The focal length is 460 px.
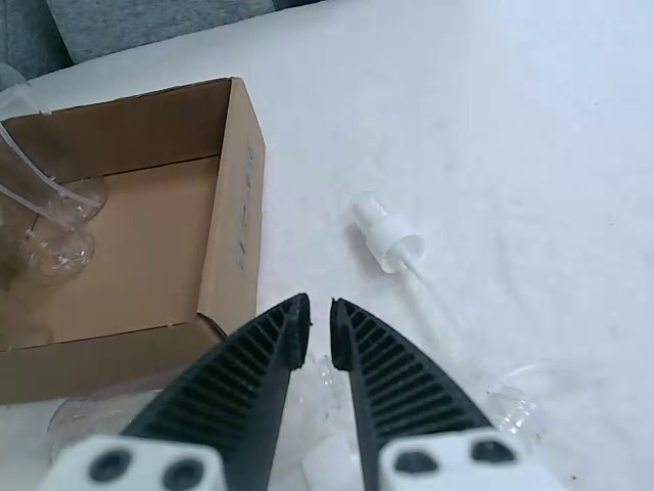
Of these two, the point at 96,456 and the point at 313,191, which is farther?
the point at 313,191

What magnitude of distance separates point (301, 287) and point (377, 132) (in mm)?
133

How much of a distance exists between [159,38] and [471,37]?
11.57 inches

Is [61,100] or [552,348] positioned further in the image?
[61,100]

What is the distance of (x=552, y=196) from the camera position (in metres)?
0.256

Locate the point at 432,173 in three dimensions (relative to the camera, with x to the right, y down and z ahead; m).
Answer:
(0.059, -0.044, 0.282)

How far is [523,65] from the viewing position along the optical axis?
335 mm

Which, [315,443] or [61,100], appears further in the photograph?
[61,100]

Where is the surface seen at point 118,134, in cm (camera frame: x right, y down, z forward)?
(-14.6, -7.5, 31.0)

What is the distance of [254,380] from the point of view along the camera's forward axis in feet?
0.329

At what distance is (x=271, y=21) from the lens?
1.411 ft

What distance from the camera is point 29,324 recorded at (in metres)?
0.264

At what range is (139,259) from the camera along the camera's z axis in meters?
0.282

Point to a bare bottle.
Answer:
(505,403)

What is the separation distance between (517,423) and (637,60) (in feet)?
0.915

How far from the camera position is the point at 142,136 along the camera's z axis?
312mm

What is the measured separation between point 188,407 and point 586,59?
35.7 centimetres

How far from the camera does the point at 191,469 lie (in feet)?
0.237
